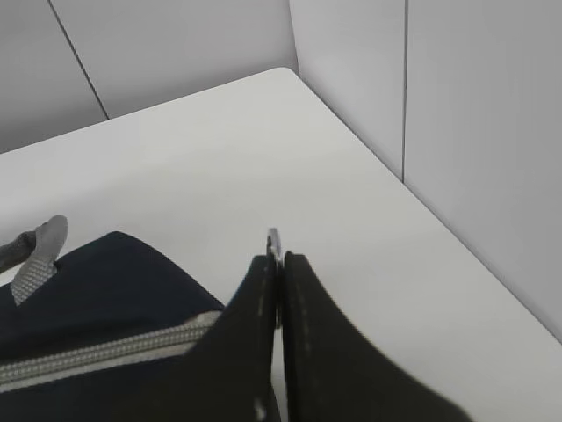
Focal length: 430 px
Is the camera more than 57 inches away from the point at (291, 166)? (Y/N)
Answer: N.
Which of these two is further from the camera: the point at (369, 36), the point at (185, 62)?
Answer: The more distant is the point at (185, 62).
Work out whether the point at (139, 18) or the point at (325, 192) is the more distant one.
Answer: That would be the point at (139, 18).
Measure the point at (91, 159) to the point at (185, 62), straight line. Use inches.
Answer: Estimated: 10.4 inches.
I'd like the distance from the camera to the point at (436, 309). Use inches.
Answer: Somewhere near 15.0 inches.
What distance is the point at (91, 159) from the camera at (inches)?
Answer: Maybe 28.1 inches.
How far from the point at (139, 18) is the point at (325, 192) (inches)?
Answer: 19.5 inches or so.
